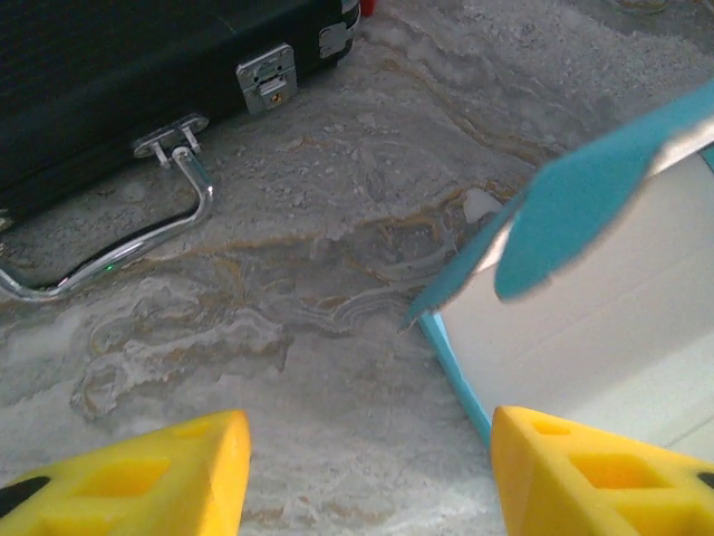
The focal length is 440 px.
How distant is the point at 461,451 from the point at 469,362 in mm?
45

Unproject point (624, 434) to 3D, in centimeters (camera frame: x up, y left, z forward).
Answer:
(-8.8, -13.9, 23.0)

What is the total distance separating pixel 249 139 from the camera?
0.749 ft

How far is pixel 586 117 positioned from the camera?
24.8 centimetres

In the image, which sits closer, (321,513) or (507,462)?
(507,462)

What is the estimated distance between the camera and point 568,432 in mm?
76

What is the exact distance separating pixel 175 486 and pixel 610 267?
24.3cm

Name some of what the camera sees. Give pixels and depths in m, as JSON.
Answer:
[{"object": "handle", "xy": [134, 240], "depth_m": 0.207}, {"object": "paper box", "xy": [602, 279], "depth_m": 0.238}]

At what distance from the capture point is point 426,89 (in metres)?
0.241

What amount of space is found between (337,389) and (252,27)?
6.50 inches

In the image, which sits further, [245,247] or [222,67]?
[245,247]

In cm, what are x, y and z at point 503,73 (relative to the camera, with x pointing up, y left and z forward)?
(11.1, -8.0, 24.6)

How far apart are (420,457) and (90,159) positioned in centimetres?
20.4

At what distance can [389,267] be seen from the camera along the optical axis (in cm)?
22.8

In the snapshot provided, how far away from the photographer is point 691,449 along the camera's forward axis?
232 mm

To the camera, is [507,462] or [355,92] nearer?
[507,462]

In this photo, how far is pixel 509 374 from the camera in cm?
22.8

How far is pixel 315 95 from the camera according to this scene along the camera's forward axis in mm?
234
